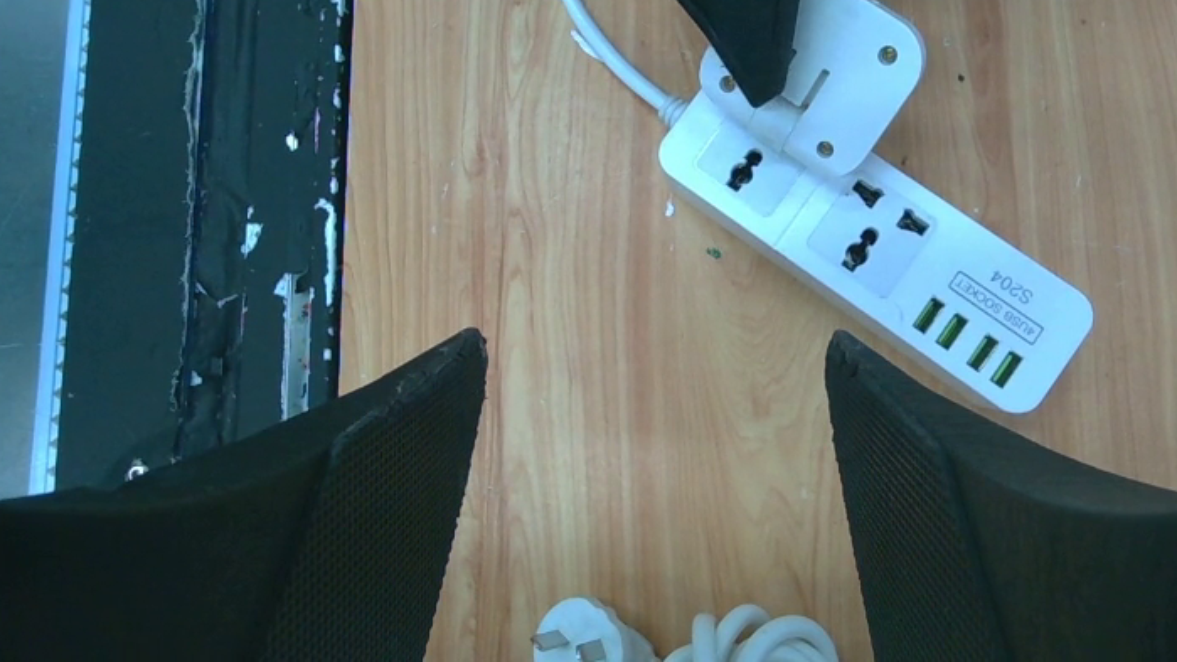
Prompt: Which side of the white plug at x=586, y=624, left or right in the camera view, faces away from the white power strip at x=864, y=233?
(a) right
(b) left
Response: (b) left

Prompt: If you guide a person facing the camera toward the white power strip at x=864, y=233 by clock directions, with 12 straight ahead, is it closer to 9 o'clock or 3 o'clock?
(a) 9 o'clock
(b) 3 o'clock
Response: (a) 9 o'clock

